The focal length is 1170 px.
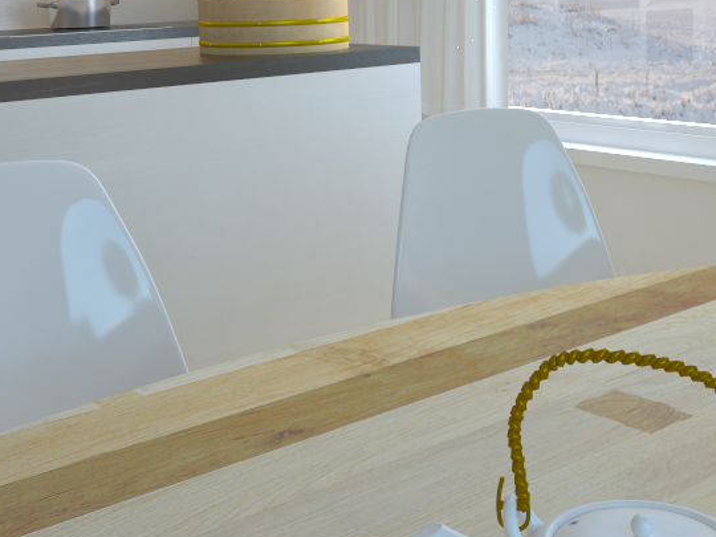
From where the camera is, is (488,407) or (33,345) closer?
(488,407)

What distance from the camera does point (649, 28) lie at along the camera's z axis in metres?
3.66

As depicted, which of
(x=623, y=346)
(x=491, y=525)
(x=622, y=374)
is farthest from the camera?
(x=623, y=346)

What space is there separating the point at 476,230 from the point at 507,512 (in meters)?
1.35

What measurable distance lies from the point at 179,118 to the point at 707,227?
5.88ft

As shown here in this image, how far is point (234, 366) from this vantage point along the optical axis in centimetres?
126

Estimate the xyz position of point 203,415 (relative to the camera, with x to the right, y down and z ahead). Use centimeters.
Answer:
(-14, 14, 113)

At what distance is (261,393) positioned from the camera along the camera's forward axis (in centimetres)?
118

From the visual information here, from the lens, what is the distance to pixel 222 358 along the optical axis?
2654 millimetres

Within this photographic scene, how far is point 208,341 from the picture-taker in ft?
8.60

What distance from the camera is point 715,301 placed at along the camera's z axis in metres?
1.43

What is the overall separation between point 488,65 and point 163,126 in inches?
70.8

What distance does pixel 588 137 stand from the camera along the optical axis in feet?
12.8

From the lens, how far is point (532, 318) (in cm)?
139

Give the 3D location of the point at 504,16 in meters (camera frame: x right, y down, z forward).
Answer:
(0.50, -0.86, 3.95)

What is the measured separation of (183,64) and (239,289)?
1.70 feet

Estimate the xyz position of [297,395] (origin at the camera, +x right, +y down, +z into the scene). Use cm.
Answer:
(-6, 12, 117)

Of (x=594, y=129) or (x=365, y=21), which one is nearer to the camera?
(x=594, y=129)

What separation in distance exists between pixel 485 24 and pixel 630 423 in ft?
9.99

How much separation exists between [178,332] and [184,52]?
0.76 meters

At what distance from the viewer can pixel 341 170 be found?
109 inches

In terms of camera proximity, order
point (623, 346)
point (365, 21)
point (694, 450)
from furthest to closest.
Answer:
point (365, 21), point (623, 346), point (694, 450)

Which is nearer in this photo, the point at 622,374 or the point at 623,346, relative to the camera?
the point at 622,374
